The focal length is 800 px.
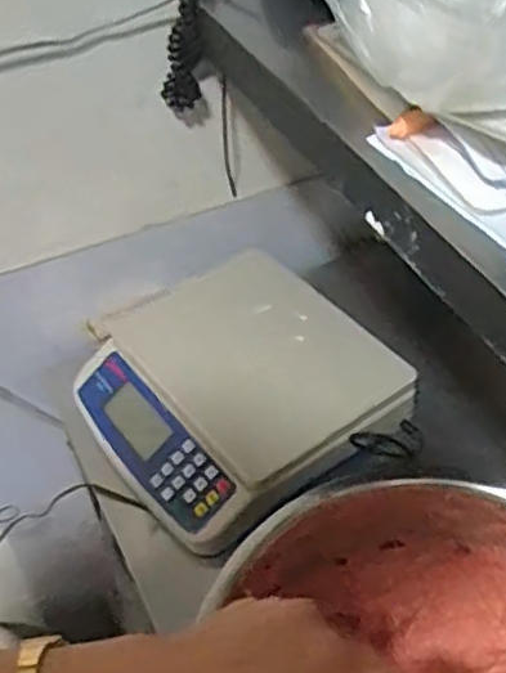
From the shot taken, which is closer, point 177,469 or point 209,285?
point 177,469

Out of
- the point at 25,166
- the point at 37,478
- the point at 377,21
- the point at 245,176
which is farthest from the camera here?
the point at 37,478

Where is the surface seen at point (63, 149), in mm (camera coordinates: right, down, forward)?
(-154, -150, 657)

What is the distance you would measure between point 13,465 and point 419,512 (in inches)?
18.87

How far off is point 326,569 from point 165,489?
15.9 cm

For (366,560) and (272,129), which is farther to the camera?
(272,129)

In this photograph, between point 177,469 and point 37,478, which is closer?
point 177,469

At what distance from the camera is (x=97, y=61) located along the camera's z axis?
0.636 meters

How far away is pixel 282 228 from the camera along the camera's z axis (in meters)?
0.780

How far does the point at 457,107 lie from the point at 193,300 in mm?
365

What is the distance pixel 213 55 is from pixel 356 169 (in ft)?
0.637

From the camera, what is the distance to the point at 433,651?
1.726 feet

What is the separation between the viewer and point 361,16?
1.355ft

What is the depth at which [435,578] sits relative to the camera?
53.8cm

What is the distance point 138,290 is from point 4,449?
228mm

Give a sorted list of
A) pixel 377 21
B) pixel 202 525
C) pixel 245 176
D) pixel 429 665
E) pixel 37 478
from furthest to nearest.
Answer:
pixel 37 478, pixel 245 176, pixel 202 525, pixel 429 665, pixel 377 21

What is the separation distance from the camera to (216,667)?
35.0 centimetres

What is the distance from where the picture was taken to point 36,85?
2.078 feet

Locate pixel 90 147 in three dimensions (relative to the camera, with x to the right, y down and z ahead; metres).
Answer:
(-0.132, -0.152, 0.657)

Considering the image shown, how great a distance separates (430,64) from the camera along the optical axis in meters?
0.395

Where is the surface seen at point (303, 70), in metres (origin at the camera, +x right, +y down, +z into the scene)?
(0.041, -0.218, 0.677)

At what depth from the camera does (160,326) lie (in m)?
0.728

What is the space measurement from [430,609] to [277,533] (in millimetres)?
126
